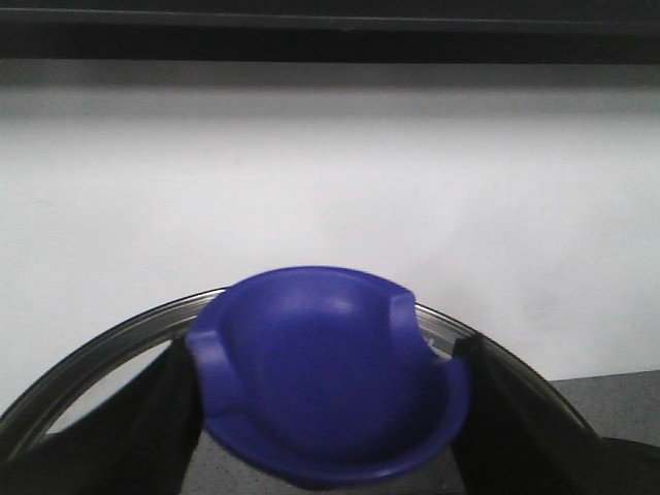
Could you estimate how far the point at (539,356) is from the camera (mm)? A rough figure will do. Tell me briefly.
470 millimetres from the camera.
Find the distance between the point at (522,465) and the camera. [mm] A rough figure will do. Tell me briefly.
Depth: 79 millimetres.
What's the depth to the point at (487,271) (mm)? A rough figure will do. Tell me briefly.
Its depth is about 418 millimetres.
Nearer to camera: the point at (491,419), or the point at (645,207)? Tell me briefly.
The point at (491,419) is in front.
